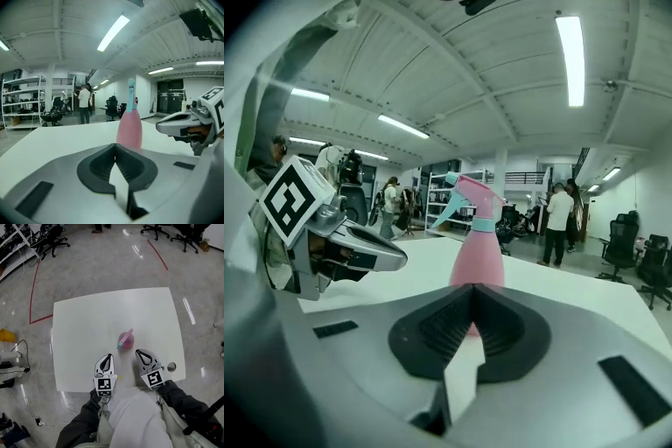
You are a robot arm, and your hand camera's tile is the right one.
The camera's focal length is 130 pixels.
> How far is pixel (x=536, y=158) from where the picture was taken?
I'd estimate 380.6 cm.
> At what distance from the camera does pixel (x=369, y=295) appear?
About 24.6 cm.
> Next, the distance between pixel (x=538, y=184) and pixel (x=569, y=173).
I get 130.3 cm.
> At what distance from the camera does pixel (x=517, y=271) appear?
I'd say 36.8 cm.
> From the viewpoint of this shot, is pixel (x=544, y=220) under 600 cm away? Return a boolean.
True
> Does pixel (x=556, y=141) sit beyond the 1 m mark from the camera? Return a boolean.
True
